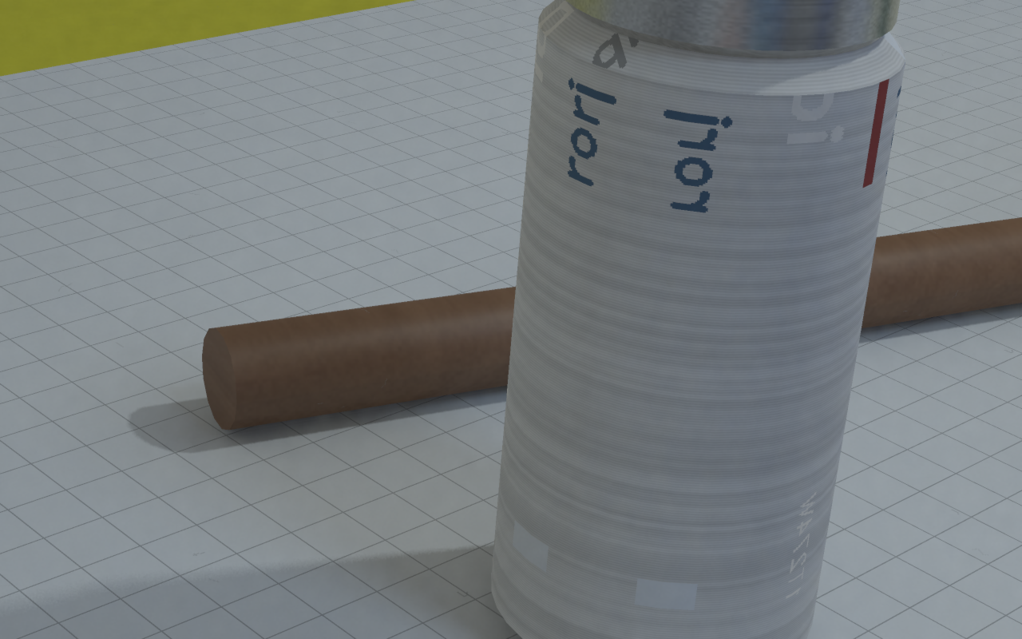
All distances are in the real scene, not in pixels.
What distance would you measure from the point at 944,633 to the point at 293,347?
16.3 centimetres

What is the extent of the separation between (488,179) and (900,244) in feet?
0.489

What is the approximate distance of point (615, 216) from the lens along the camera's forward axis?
35.6 cm

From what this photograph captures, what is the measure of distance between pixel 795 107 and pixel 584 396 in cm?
6.8

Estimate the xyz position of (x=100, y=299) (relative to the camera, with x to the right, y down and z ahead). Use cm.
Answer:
(-11.1, -0.5, 54.5)

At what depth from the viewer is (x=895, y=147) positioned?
0.708m

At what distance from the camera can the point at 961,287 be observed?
0.563 meters

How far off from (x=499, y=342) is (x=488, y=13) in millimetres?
345

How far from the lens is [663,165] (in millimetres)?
348

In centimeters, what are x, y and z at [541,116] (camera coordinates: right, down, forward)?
(0.6, -3.7, 36.7)

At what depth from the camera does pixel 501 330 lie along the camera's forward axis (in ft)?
1.638

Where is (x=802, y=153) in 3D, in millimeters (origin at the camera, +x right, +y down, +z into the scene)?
(50, -29, 348)

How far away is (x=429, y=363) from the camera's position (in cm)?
49.1

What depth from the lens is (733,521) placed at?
1.238ft

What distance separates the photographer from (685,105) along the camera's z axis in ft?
1.124

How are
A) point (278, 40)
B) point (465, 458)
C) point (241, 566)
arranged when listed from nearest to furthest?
1. point (241, 566)
2. point (465, 458)
3. point (278, 40)

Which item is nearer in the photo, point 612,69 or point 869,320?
point 612,69

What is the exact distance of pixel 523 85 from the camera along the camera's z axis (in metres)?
0.738

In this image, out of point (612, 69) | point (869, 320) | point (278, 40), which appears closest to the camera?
point (612, 69)

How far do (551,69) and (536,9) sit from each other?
47.7 centimetres

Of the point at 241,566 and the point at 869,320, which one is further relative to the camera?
the point at 869,320

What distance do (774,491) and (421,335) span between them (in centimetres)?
13.6

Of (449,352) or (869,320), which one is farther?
(869,320)
